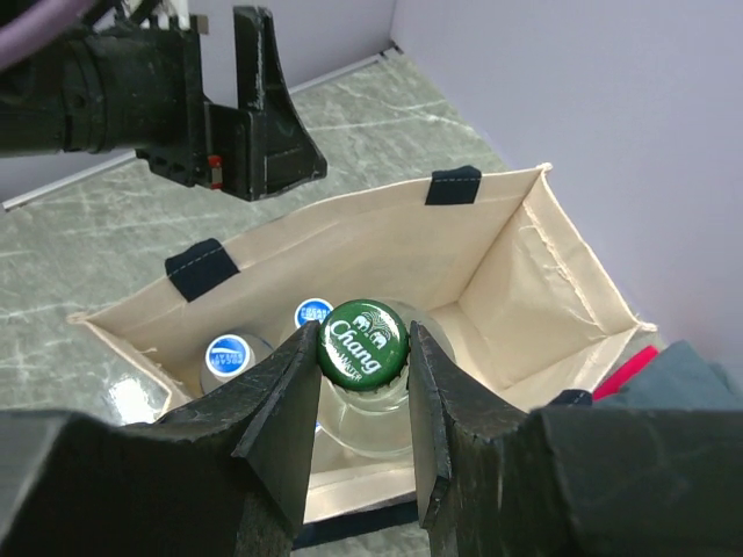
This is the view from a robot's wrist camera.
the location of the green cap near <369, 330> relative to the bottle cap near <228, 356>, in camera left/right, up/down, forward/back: 101 millimetres to the right, 39 millimetres up and 176 millimetres back
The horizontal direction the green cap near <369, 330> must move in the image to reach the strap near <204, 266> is left.
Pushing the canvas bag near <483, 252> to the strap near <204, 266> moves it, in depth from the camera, closer
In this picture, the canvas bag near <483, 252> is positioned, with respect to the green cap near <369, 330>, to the right.
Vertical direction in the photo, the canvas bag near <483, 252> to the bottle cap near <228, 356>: down.
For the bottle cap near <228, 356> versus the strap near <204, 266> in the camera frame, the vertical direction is down.
